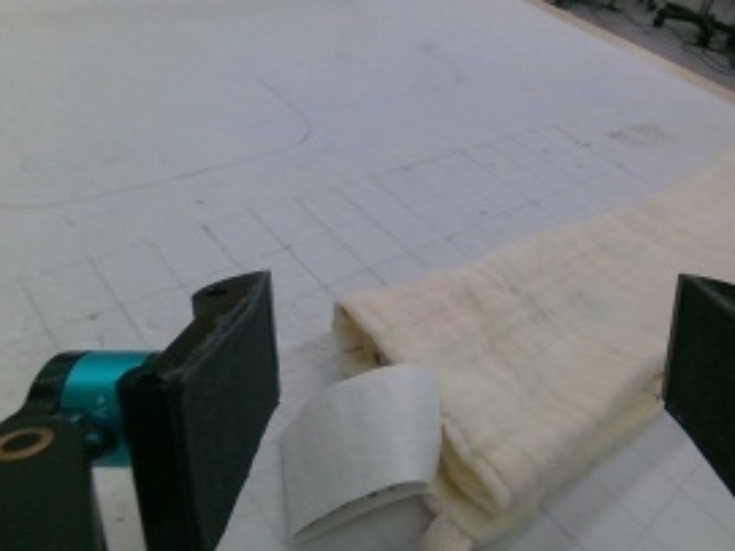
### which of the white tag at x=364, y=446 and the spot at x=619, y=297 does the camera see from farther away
the spot at x=619, y=297

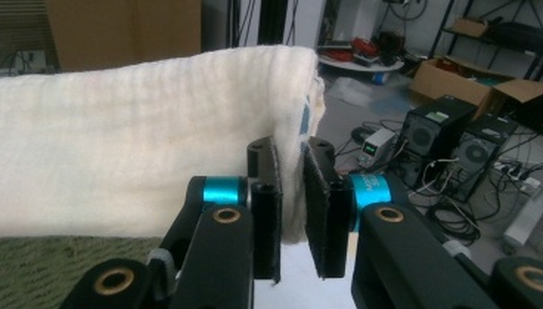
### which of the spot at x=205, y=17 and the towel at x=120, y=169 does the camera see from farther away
the spot at x=205, y=17

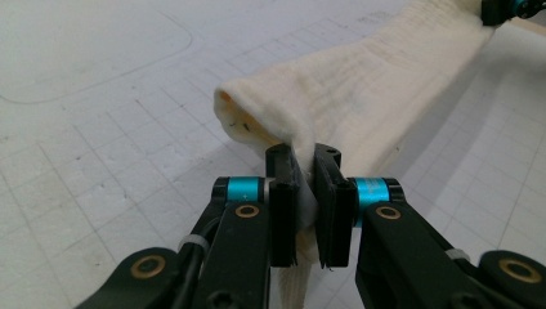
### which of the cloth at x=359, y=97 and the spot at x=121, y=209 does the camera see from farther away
the cloth at x=359, y=97

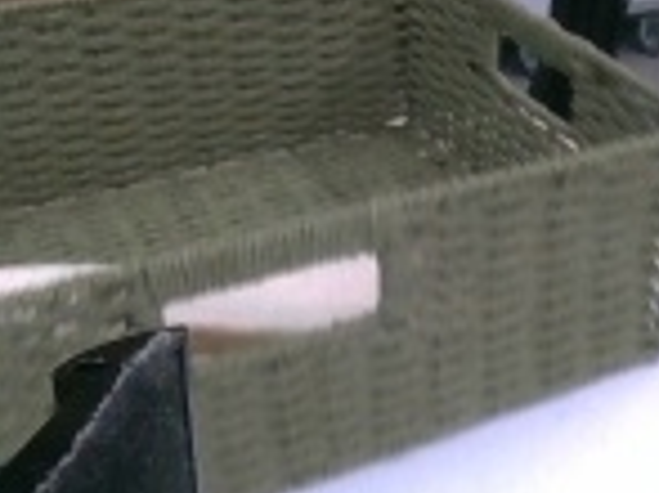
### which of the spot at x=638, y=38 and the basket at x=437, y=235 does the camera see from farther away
the spot at x=638, y=38

